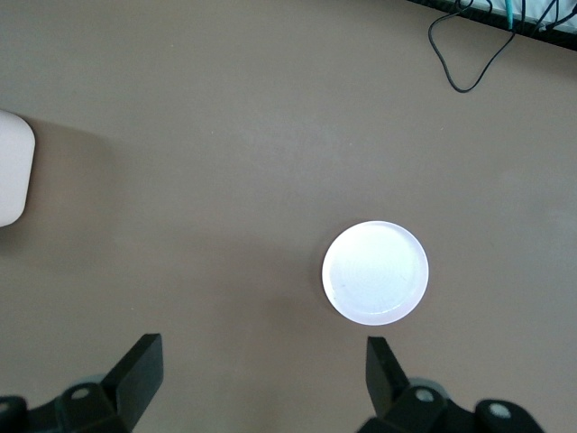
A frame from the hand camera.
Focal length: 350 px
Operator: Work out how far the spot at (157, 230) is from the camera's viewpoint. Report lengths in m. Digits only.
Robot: 0.626
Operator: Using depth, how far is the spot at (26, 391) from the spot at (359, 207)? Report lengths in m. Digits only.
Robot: 0.707
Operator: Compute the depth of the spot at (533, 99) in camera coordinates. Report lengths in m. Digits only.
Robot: 0.600
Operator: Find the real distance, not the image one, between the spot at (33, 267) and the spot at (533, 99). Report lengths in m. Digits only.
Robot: 0.941
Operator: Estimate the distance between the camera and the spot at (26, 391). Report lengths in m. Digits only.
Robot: 0.650
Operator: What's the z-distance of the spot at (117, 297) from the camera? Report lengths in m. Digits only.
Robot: 0.635
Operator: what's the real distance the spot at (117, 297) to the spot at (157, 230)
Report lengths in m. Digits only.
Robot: 0.145
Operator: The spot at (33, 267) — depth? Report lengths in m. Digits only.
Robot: 0.634
